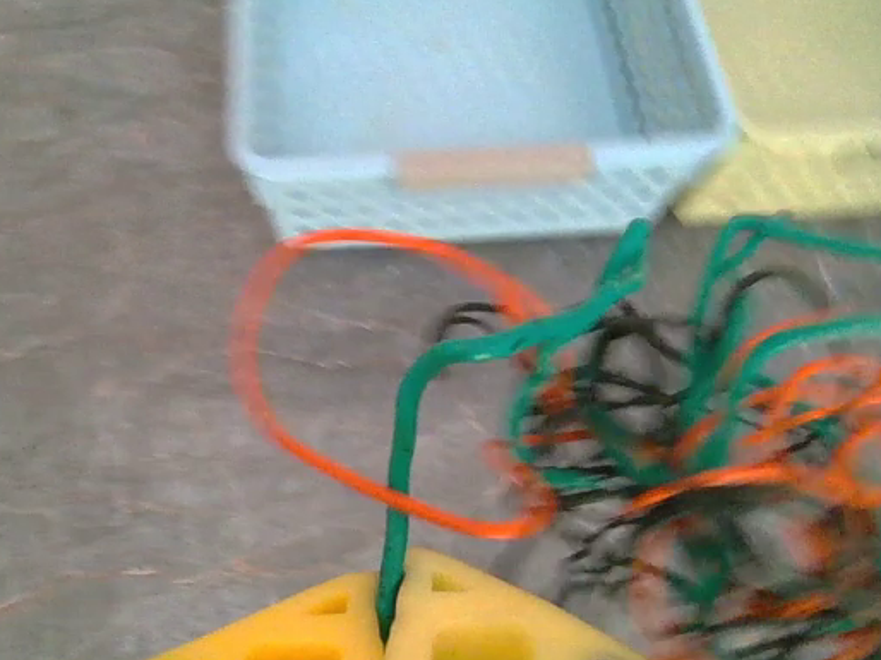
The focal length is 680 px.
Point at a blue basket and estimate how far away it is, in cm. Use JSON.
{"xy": [448, 83], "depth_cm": 38.9}
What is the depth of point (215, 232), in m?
0.353
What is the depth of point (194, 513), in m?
0.297
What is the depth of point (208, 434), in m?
0.312
